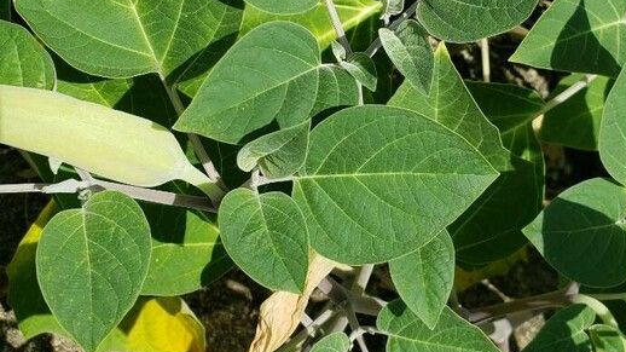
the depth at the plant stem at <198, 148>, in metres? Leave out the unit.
0.70
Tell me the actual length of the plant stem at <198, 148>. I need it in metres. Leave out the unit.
0.07
